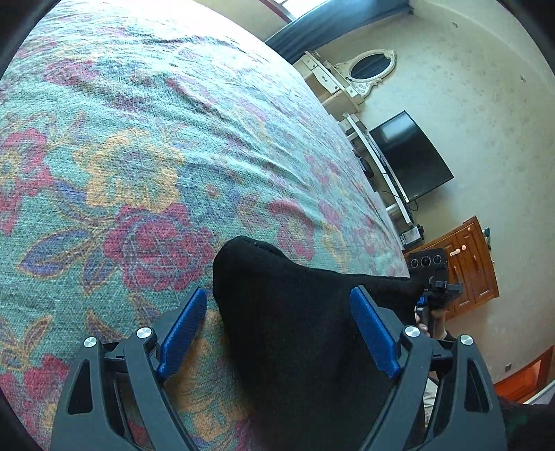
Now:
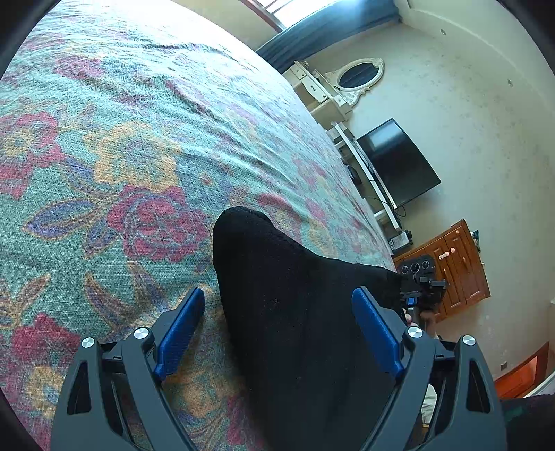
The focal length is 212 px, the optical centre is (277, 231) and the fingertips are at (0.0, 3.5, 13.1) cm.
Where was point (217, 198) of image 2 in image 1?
[224, 212]
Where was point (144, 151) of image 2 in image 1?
[142, 164]
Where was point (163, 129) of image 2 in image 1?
[163, 136]
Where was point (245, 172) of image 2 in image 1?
[254, 178]
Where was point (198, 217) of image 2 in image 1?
[203, 236]
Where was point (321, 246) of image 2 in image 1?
[334, 252]
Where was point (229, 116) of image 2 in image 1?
[237, 113]
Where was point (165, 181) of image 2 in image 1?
[166, 198]
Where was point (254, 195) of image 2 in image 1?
[264, 204]
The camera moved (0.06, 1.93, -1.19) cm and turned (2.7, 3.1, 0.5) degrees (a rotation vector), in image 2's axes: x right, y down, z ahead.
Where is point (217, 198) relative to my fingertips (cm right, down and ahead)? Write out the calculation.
In image 1: (224, 212)
Lens distortion: small
With the camera's turn undone = (224, 212) rotated by (-2.7, -3.1, -0.5) degrees = (212, 222)
Shift in y = 222 - 198 = 24 px
Pixels from centre = 222 - 231 = -9 px
Depth = (focal length · move down - pixels from centre · move ahead) / shift = (212 · 1.93 - (-9) · (-1.19)) / 24 = (409.16 - 10.71) / 24 = 398.45 / 24 = 16.6 cm
Right of the camera ≈ -4.9 cm
Down from the camera ≈ -2.7 cm
Offset = (right, down, depth) - fingertips = (-4.9, -2.7, 16.6) - (0.0, 3.5, 13.1) = (-4.9, -6.2, 3.5) cm
Is that point where the fingertips would close? no
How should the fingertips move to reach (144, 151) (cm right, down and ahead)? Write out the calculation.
In image 1: (142, 164)
Lens distortion: too large to triangulate
Estimated depth ≈ 12.0 cm
Right of the camera ≈ -9.4 cm
Down from the camera ≈ -5.6 cm
Offset = (right, down, depth) - fingertips = (-9.4, -5.6, 12.0) - (0.0, 3.5, 13.1) = (-9.4, -9.1, -1.1) cm
Is that point where the fingertips would close? no
